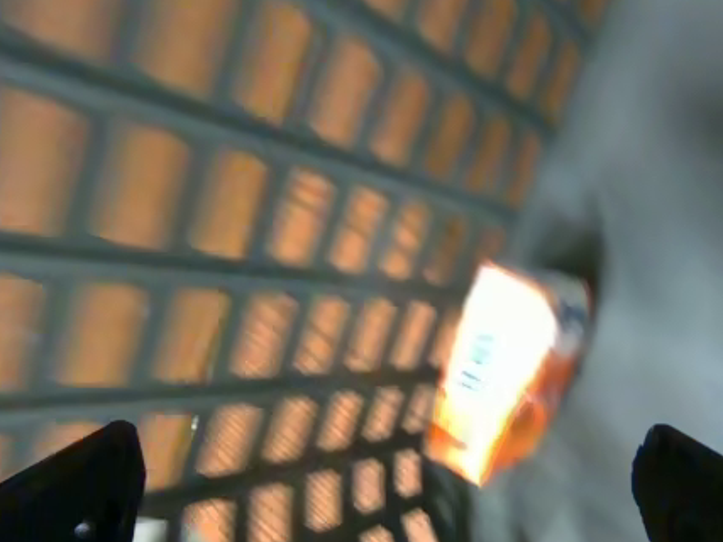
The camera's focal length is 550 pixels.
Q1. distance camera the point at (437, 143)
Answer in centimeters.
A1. About 17.4 cm

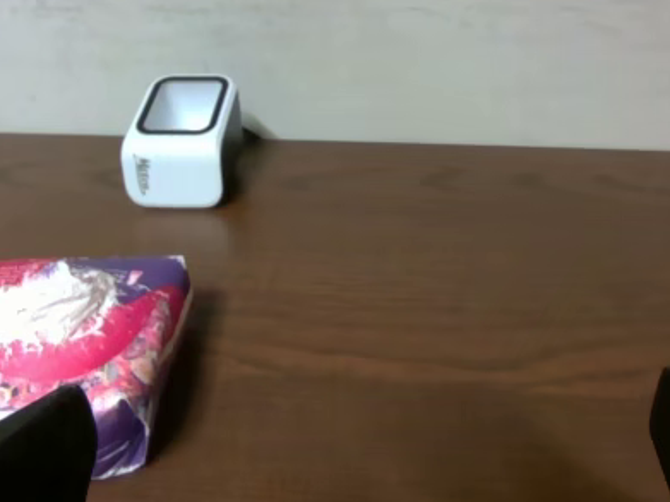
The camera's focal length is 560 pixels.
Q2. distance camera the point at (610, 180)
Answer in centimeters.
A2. About 51.3 cm

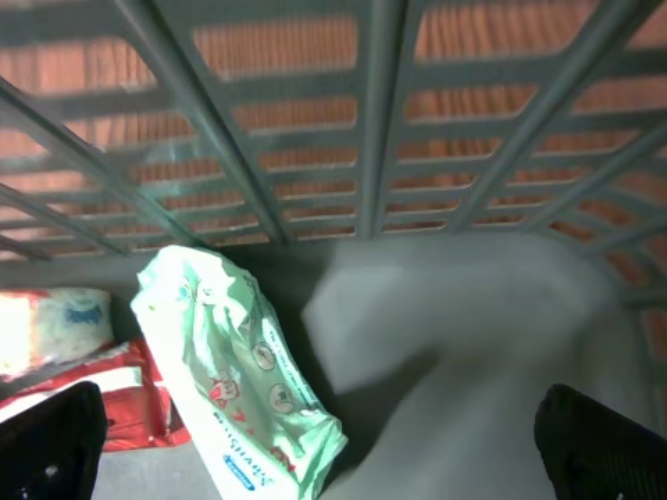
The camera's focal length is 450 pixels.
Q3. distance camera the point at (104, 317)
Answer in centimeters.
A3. About 19.9 cm

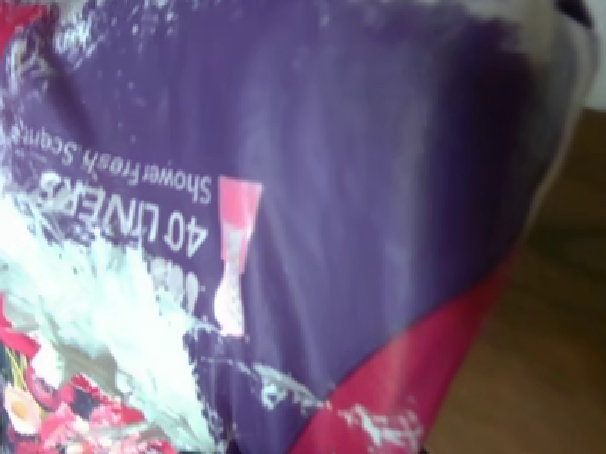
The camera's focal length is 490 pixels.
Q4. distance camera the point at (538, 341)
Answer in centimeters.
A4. About 28.1 cm

